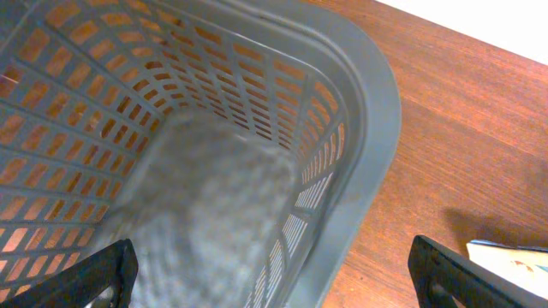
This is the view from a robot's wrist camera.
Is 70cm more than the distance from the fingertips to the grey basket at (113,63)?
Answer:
yes
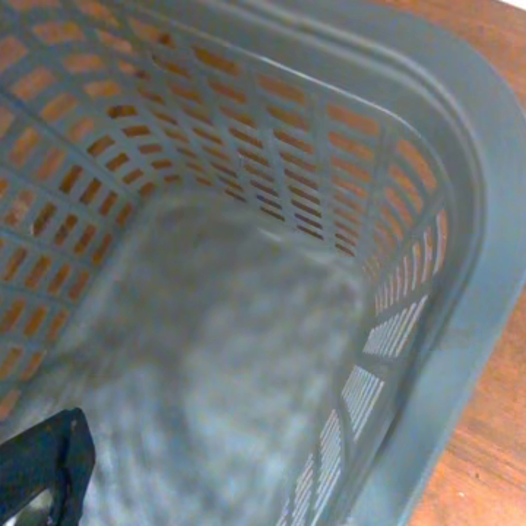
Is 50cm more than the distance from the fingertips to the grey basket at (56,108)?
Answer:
yes
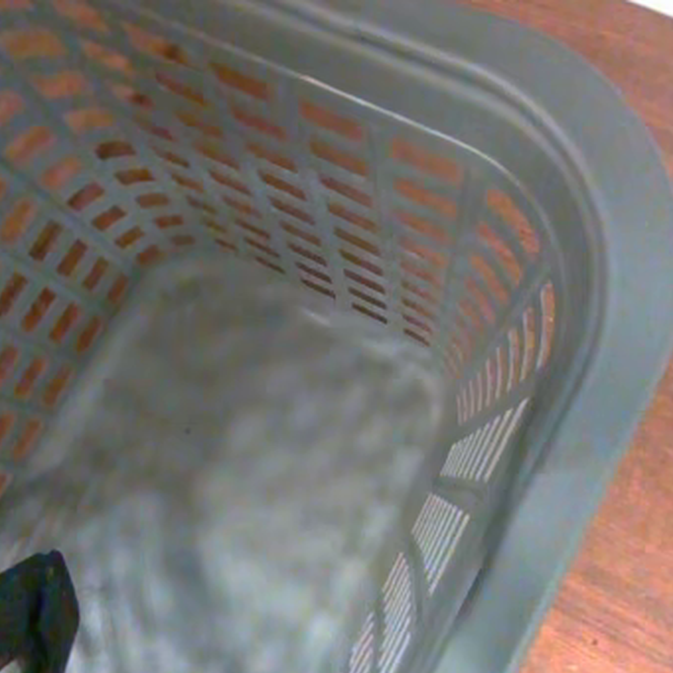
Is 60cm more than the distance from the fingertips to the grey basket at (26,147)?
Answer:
yes
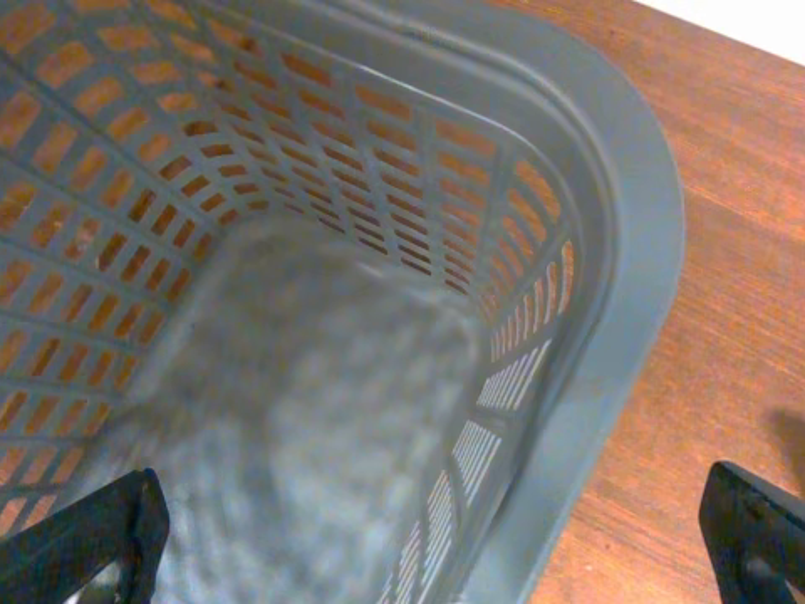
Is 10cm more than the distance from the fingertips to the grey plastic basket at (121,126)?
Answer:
no
